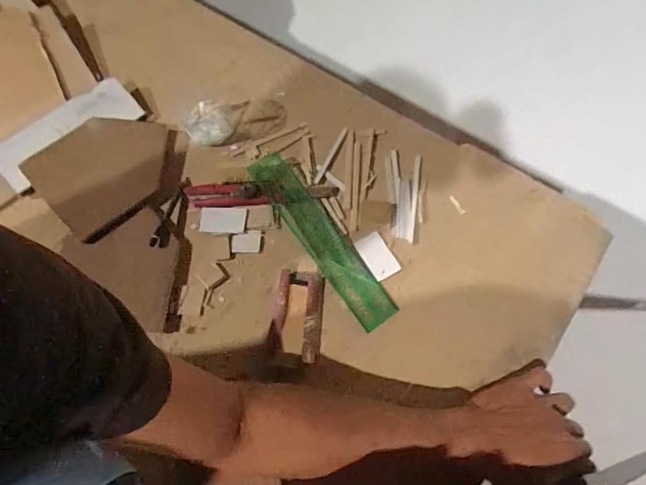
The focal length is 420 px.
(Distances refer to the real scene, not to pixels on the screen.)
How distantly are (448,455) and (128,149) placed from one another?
0.509m

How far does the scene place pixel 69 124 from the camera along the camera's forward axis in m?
0.555

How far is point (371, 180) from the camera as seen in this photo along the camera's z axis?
527 mm

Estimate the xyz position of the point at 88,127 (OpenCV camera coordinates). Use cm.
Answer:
(-30.6, -15.0, 55.1)

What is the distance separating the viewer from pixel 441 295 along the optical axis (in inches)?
18.60

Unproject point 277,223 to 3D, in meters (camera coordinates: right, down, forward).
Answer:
(-0.055, -0.023, 0.512)

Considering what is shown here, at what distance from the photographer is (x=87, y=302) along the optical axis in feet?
0.861

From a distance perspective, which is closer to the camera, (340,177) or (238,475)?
(238,475)

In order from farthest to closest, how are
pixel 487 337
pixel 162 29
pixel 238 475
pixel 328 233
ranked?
pixel 162 29
pixel 328 233
pixel 487 337
pixel 238 475

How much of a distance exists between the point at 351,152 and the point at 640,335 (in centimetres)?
70.2

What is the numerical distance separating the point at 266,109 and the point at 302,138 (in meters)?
0.069

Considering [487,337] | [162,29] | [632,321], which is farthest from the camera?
[632,321]

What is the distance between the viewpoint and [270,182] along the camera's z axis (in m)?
0.522

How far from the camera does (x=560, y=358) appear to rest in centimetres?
89.1

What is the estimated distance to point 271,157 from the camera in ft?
1.771

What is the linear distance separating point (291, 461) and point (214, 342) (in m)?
0.159

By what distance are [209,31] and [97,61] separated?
0.559ft

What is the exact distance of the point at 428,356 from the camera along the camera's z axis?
455 mm

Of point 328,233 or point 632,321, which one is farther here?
point 632,321

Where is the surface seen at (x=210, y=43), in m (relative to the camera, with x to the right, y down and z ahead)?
(-0.176, -0.312, 0.662)

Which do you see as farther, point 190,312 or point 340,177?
point 340,177

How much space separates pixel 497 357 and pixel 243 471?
279 millimetres

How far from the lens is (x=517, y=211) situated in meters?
0.507
